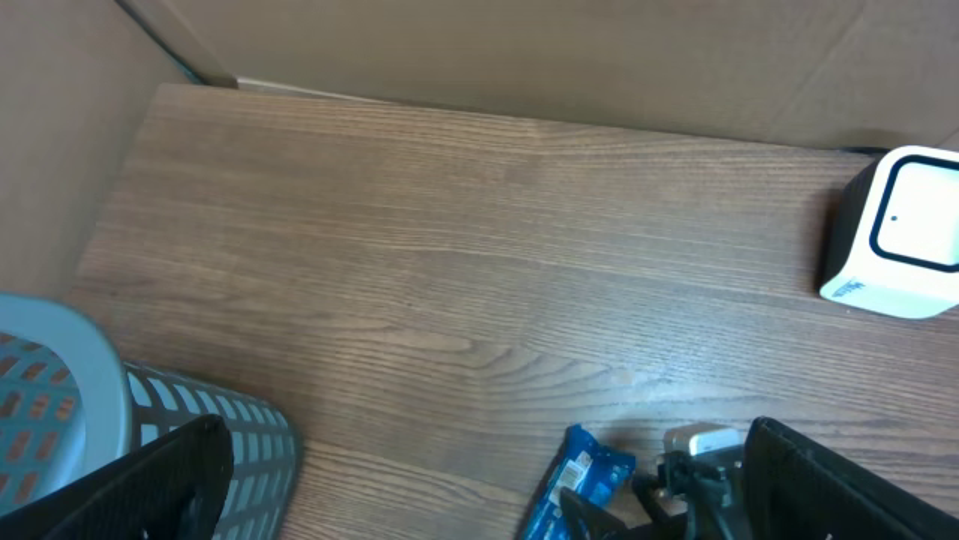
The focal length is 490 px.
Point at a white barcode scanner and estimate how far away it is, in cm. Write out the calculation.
Location: (893, 240)
Endpoints: (885, 314), (916, 146)
Size in pixels = sqrt((916 - 885)**2 + (314 - 146)**2) = 171 px
True size ~ 14.4 cm
Distance from the camera = focal length * true size / size in pixels = 490 * 14.4 / 171 = 41.3 cm
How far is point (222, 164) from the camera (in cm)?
58.2
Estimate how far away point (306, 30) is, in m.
0.531
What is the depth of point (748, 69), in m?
0.427
